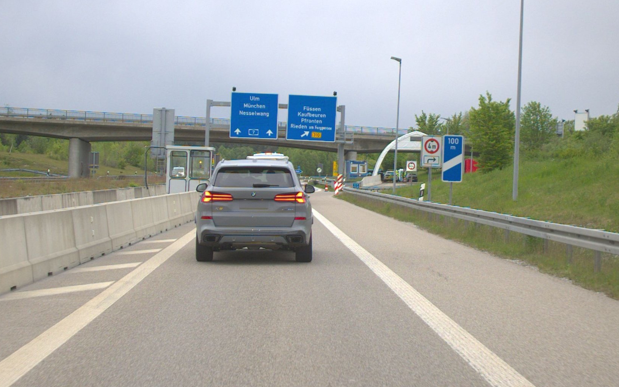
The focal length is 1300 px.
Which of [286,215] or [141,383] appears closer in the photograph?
[141,383]

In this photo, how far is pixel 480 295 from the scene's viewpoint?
16.8 metres

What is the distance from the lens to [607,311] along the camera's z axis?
586 inches

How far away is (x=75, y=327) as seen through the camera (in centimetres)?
1268

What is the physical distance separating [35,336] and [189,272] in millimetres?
7592

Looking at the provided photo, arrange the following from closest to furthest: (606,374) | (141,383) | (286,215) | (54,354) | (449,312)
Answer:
(141,383)
(606,374)
(54,354)
(449,312)
(286,215)

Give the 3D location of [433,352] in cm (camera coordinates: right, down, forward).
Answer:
(107, 137, 1126)

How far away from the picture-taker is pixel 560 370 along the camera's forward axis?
1029 centimetres

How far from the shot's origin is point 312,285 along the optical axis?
17.7 metres

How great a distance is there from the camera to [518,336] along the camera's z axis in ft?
40.9

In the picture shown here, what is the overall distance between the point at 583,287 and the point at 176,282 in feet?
18.5

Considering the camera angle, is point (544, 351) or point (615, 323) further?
point (615, 323)

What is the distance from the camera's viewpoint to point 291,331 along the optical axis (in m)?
12.7

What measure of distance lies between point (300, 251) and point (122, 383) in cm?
1232

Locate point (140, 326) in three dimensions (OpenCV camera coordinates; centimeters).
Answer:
(-170, 132, 1299)

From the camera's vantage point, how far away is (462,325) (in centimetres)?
1333

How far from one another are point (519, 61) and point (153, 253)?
2049 cm

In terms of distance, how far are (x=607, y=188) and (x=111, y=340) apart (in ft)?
118

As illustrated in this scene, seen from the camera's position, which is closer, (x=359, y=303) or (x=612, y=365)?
(x=612, y=365)

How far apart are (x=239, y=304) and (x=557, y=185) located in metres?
41.2

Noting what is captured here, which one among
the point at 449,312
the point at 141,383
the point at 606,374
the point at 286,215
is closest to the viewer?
the point at 141,383

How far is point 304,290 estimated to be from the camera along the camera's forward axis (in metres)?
17.1

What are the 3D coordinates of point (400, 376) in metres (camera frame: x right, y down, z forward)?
(0.70, 1.39, 9.98)
